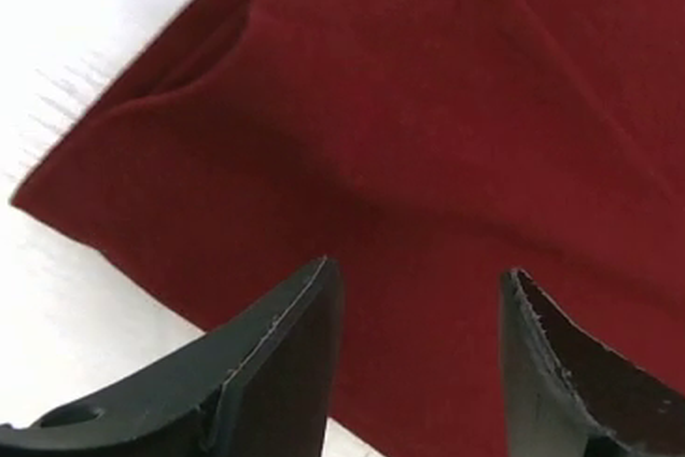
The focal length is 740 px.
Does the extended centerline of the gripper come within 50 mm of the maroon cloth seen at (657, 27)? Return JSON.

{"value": false}

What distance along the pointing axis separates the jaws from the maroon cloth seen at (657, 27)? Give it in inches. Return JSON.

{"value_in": 3.8}

